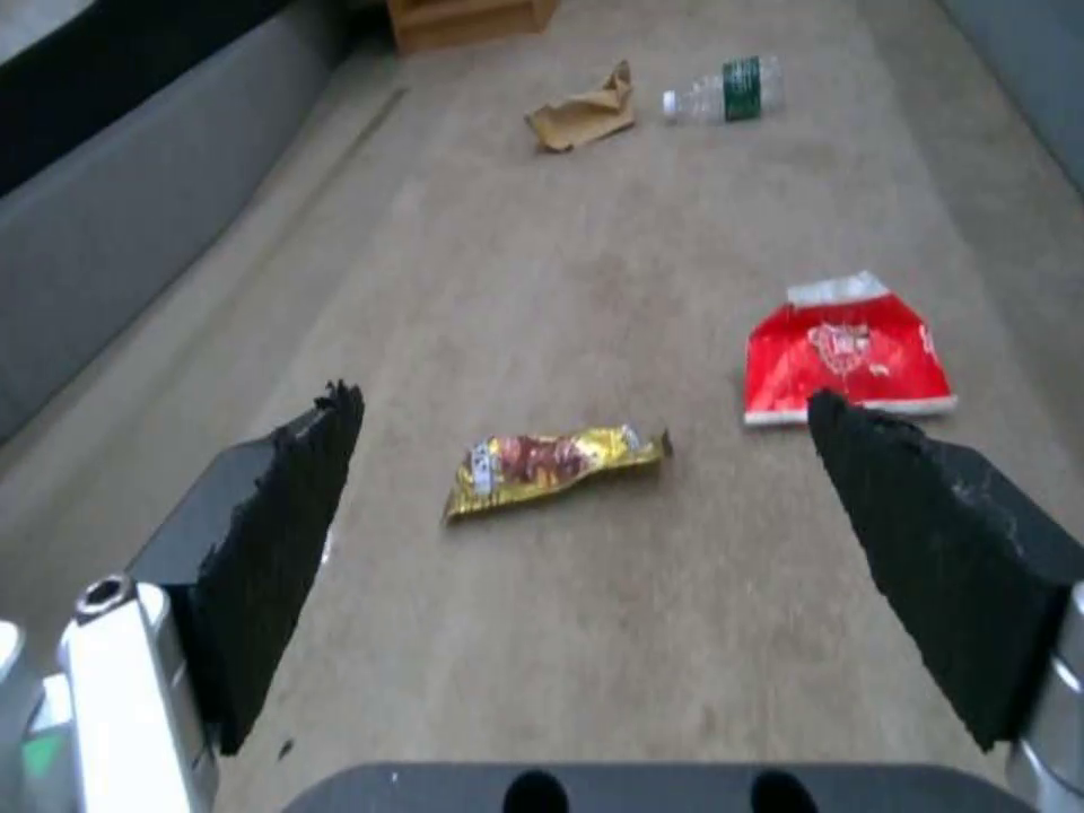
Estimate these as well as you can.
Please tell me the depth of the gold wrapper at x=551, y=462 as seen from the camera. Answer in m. That's 0.492m.
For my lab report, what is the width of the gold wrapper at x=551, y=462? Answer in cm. 5.0cm, roughly.
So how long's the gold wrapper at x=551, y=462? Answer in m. I'd say 0.197m.
